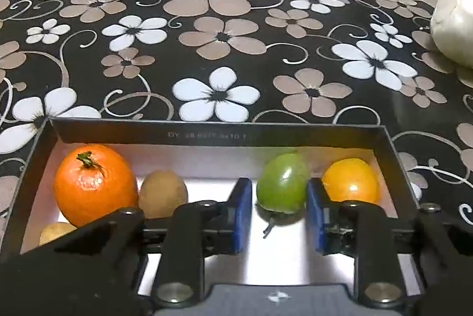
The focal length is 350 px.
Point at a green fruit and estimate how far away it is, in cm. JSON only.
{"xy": [281, 184], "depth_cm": 15.7}
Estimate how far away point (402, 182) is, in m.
0.155
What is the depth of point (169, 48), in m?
0.274
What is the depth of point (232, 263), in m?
0.154
